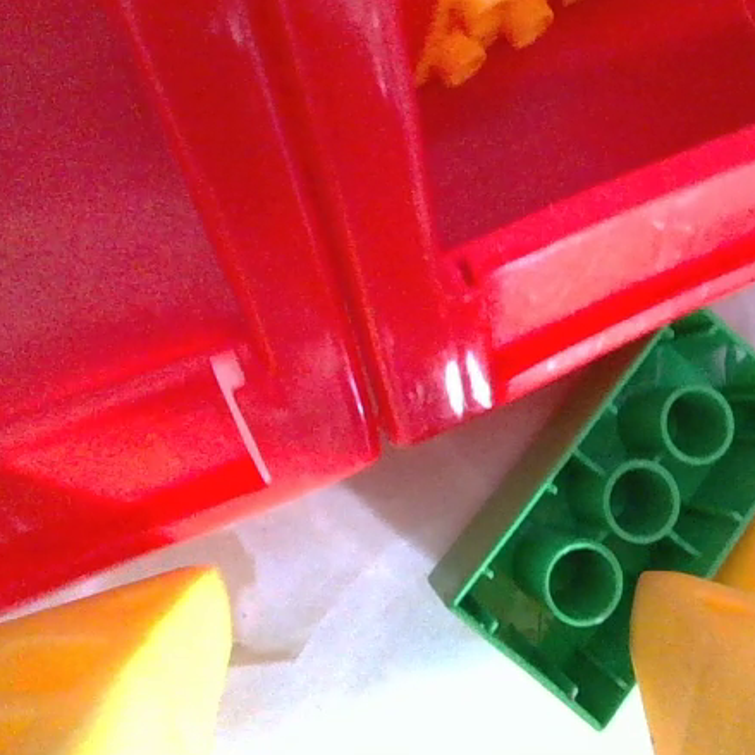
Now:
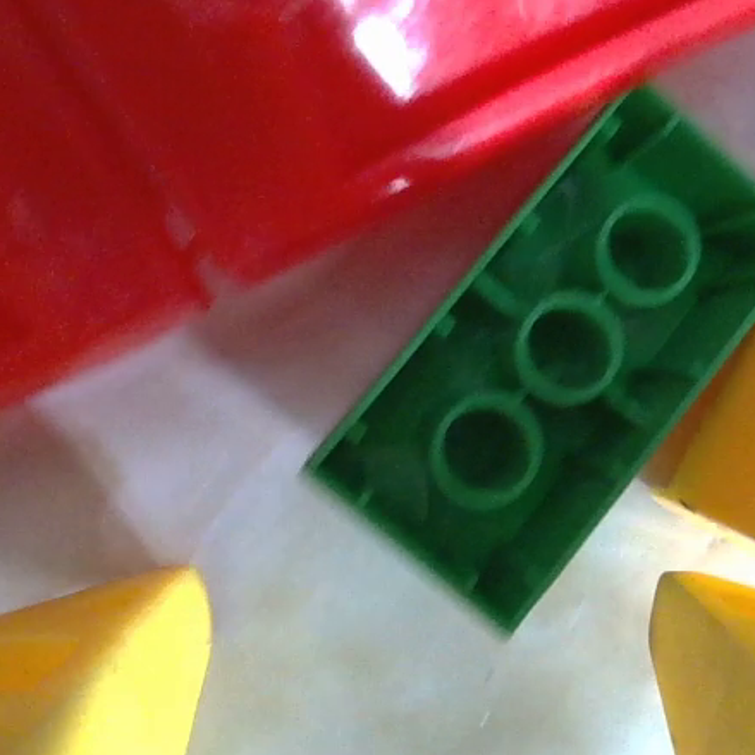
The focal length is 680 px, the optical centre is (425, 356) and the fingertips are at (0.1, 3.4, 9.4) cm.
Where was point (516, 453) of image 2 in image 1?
[602, 582]
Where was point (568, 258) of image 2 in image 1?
[640, 431]
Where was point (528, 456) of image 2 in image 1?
[615, 585]
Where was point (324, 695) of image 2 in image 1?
out of view
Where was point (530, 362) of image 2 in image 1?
[612, 510]
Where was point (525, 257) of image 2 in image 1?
[608, 431]
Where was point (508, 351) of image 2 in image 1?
[596, 503]
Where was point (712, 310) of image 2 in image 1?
[747, 464]
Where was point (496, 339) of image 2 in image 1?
[585, 493]
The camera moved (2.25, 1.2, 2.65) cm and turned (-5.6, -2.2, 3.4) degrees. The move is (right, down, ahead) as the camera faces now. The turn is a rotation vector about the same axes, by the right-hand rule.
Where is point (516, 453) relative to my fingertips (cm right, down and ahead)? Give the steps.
In image 1: (602, 582)
Lens distortion: small
Corrected for the turn = (602, 582) rotated by (5.6, 2.2, -3.4) degrees = (636, 501)
Disparity in x = 636 − 516 = 120 px
Pixels from centre = 636 − 425 = 211 px
Depth = (focal length × move right − pixels from centre × move ahead) / disparity = (680 × 2.25 − 211 × 2.65) / 120 = (1530 − 559.15) / 120 = 970.85 / 120 = 8.1 cm
Right of the camera = (x − centre x) × depth / focal length = (516 − 425) × 8.1 / 680 = 1.1 cm
Down from the camera = (y − centre y) × depth / focal length = (453 − 356) × 8.1 / 680 = 1.2 cm
Offset = (right, down, depth) − fingertips = (1.1, 1.2, 8.1) − (0.1, 3.4, 9.4) = (1.0, -2.2, -1.3) cm
If I closed now, would that point be between the fingertips? no
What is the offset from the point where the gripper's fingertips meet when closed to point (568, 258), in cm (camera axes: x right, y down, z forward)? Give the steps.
In image 1: (640, 431)
Lens distortion: small
Corrected for the turn = (640, 431) rotated by (5.6, 2.2, -3.4) degrees = (670, 351)
Disparity in x = 670 − 568 = 102 px
Pixels from centre = 670 − 425 = 245 px
Depth = (focal length × move right − pixels from centre × move ahead) / disparity = (680 × 2.25 − 245 × 2.65) / 102 = (1530 − 649.25) / 102 = 880.75 / 102 = 8.6 cm
Right of the camera = (x − centre x) × depth / focal length = (568 − 425) × 8.6 / 680 = 1.8 cm
Down from the camera = (y − centre y) × depth / focal length = (258 − 356) × 8.6 / 680 = -1.2 cm
Offset = (right, down, depth) − fingertips = (1.8, -1.2, 8.6) − (0.1, 3.4, 9.4) = (1.7, -4.6, -0.8) cm
If I closed now, would that point be between the fingertips? no
